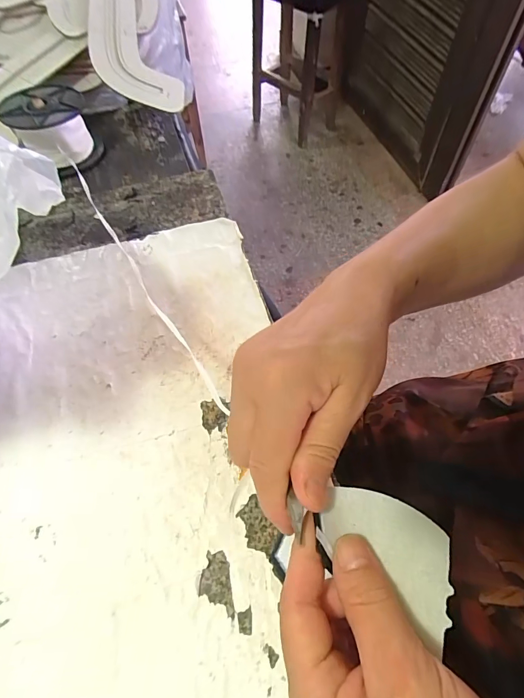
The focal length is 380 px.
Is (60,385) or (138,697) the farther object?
(60,385)

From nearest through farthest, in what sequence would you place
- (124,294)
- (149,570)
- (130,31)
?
1. (149,570)
2. (124,294)
3. (130,31)

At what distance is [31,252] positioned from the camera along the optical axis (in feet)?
1.345

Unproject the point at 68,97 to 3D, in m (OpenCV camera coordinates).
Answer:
(-0.224, -0.287, 0.478)

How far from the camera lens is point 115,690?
0.671 feet

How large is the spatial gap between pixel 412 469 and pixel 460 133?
1.472m

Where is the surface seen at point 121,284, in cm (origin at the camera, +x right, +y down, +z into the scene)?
(-13.7, -6.0, 38.1)

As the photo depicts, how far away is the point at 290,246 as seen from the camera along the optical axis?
1510 mm

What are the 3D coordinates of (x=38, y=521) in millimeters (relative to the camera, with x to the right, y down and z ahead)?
(-157, 122, 258)

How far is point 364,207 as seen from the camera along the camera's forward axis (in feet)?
5.371

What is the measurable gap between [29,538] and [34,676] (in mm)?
81

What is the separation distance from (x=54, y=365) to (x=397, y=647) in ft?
1.044

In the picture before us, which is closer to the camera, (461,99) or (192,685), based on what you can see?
(192,685)

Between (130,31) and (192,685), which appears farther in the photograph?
(130,31)

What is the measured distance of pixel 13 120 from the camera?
0.450 m

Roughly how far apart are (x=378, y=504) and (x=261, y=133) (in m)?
2.124

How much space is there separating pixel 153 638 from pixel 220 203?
406 mm

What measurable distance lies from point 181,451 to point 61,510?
0.302 ft

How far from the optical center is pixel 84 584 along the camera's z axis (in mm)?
234

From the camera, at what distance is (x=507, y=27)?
3.902 feet

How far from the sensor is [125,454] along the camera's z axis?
28.3 centimetres

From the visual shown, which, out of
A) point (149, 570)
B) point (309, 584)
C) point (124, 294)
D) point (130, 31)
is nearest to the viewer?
point (309, 584)

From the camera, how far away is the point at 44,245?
413 millimetres
